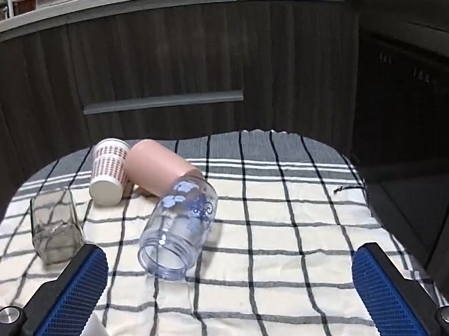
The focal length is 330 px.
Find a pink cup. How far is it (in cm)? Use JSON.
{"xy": [152, 167], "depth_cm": 45.5}
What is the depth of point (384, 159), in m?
0.916
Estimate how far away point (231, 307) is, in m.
0.299
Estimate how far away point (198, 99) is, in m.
1.122
